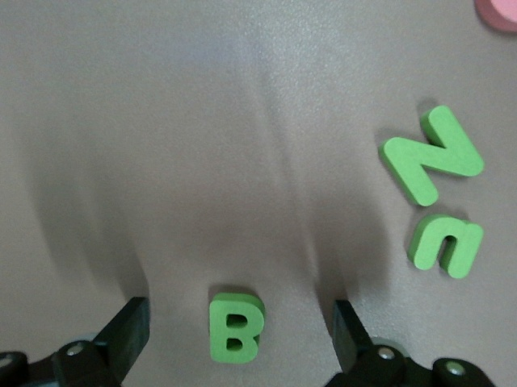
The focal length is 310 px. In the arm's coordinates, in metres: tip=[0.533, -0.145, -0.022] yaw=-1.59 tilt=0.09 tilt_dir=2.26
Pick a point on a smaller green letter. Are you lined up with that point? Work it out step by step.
Smaller green letter: pixel (237, 314)
Spot straight below the gripper: (241, 315)
Gap right in the image: about 0.000 m
Gap up in the image: about 0.010 m
Image right, in the arm's axes = (cos(yaw), sin(yaw)) = (cos(-1.59), sin(-1.59)) = (-0.019, -1.000)
Image up, in the arm's axes = (-sin(yaw), cos(yaw)) = (1.000, -0.019)
Move = gap right * image right + gap up * image up = 0.000 * (-0.019, -1.000) + 0.010 * (1.000, -0.019) = (0.010, 0.000) m
Goal = tip + move = (0.533, -0.145) + (0.010, 0.000) = (0.543, -0.145) m
Distance to move = sqrt(0.010^2 + 0.000^2) = 0.010 m
Lined up (within 0.02 m)? 0.010 < 0.02, so yes
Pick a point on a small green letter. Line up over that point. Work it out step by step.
Small green letter: pixel (462, 235)
Spot straight below the gripper: (241, 315)
Gap right in the image: about 0.095 m
Gap up in the image: about 0.050 m
Image right, in the arm's axes = (cos(yaw), sin(yaw)) = (cos(-1.59), sin(-1.59)) = (-0.019, -1.000)
Image up, in the arm's axes = (-sin(yaw), cos(yaw)) = (1.000, -0.019)
Move = gap right * image right + gap up * image up = 0.095 * (-0.019, -1.000) + 0.050 * (1.000, -0.019) = (0.048, -0.096) m
Goal = tip + move = (0.533, -0.145) + (0.048, -0.096) = (0.581, -0.241) m
Distance to move = sqrt(0.048^2 + (-0.096)^2) = 0.107 m
Lined up before moving (within 0.02 m)? 0.107 >= 0.02, so no
